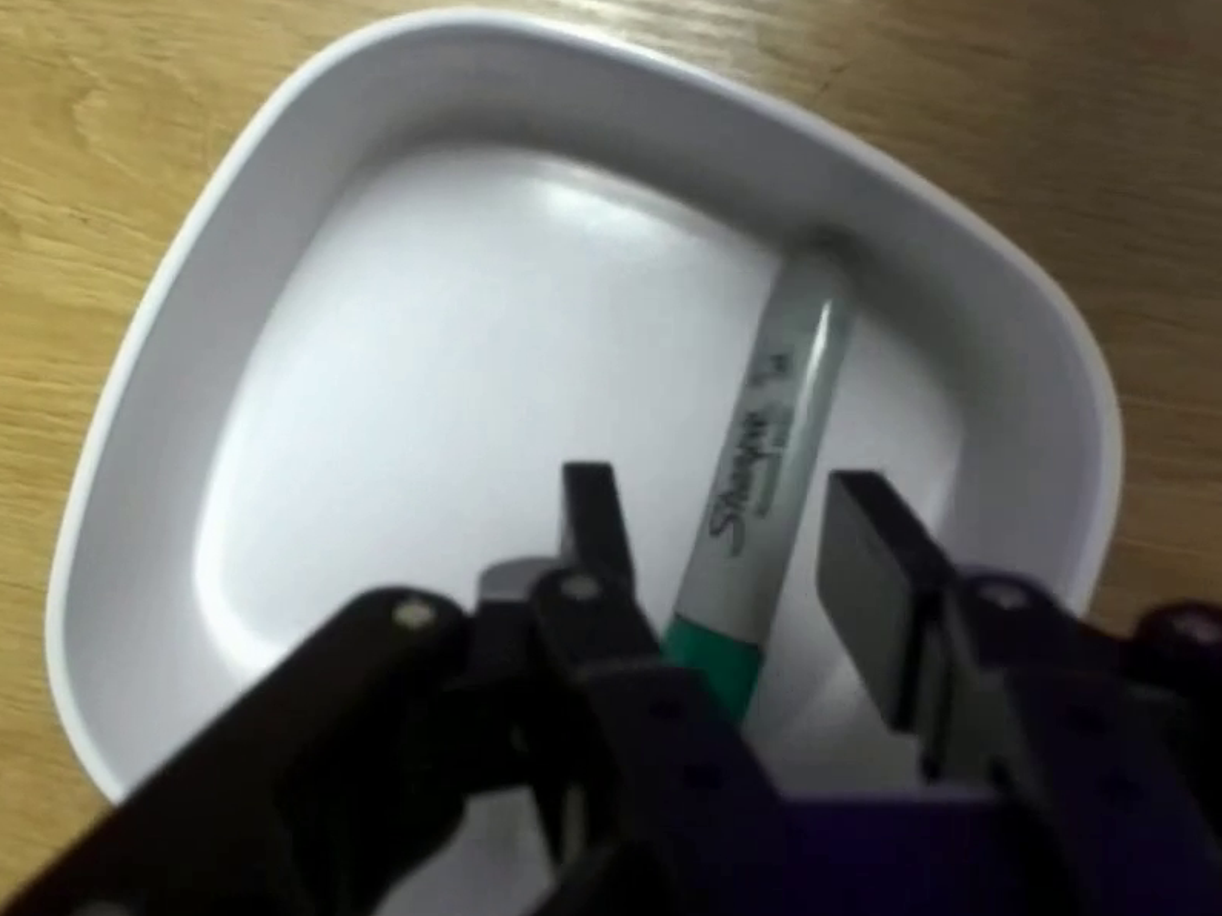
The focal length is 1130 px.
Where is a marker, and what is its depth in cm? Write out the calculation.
Pixel: (758, 471)
Edge pixels: (717, 472), (805, 496)
Apparent span = sqrt((805 - 717)^2 + (496 - 472)^2) = 91 px
Physical span: about 1.9 cm
Distance = focal length * physical span / apparent span = 1130 * 1.9 / 91 = 23.6 cm
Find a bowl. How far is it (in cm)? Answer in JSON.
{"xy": [426, 358], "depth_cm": 26.1}
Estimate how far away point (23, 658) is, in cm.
27.7
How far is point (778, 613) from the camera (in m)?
0.261
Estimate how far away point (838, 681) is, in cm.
26.1
